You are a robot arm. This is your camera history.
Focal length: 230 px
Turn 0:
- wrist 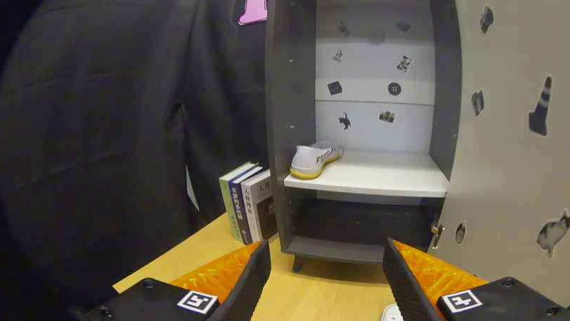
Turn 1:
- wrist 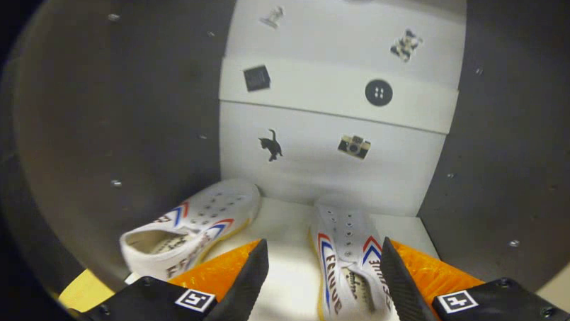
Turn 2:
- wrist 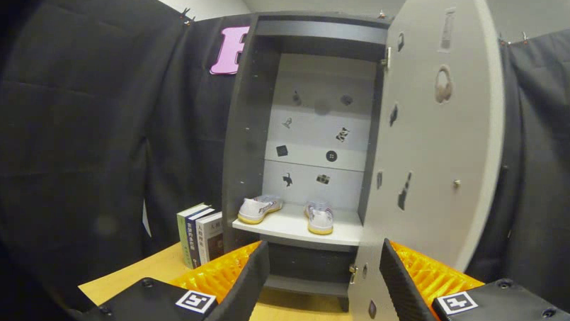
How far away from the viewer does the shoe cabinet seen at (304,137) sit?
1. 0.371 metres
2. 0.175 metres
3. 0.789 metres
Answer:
3.
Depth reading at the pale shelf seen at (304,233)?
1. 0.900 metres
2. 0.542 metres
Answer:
2.
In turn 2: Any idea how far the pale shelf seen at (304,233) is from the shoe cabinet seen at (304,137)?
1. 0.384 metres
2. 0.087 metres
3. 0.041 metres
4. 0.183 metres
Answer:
1.
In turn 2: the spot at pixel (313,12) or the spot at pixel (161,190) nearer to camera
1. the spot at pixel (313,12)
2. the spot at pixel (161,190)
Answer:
1.
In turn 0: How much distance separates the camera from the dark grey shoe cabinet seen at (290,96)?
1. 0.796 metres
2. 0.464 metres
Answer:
2.
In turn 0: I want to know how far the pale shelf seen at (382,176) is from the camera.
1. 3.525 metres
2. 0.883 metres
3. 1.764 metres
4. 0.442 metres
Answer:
4.
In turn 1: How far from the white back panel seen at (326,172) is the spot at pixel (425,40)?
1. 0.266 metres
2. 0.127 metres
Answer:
1.
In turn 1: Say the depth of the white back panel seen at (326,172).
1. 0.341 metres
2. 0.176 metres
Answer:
1.
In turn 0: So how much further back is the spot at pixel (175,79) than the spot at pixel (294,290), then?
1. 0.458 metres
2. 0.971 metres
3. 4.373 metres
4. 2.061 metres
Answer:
1.
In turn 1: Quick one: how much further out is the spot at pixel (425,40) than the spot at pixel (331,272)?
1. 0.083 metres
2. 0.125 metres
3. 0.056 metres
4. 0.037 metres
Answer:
4.
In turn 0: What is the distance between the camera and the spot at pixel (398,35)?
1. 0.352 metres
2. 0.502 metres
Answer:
2.
